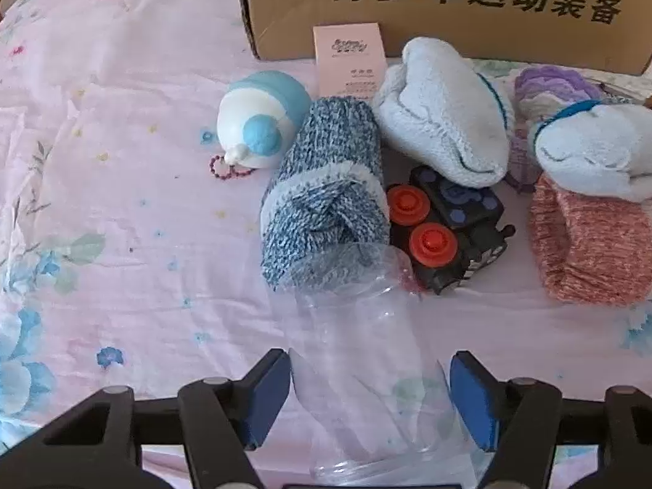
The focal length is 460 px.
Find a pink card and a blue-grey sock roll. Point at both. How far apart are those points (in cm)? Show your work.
Pink card: at (350, 57), depth ~ 23.2 cm
Blue-grey sock roll: at (323, 199), depth ~ 16.0 cm
Offset in the image plane ~ 8.6 cm
Depth offset = 23.2 - 16.0 = 7.2 cm
Straight-line distance = sqrt(offset in the image plane**2 + depth offset**2) = sqrt(8.6**2 + 7.2**2) = 11.2 cm
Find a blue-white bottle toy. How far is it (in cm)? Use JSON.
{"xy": [265, 108], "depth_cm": 19.5}
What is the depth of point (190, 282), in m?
0.196
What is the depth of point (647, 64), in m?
0.278
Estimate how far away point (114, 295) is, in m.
0.190
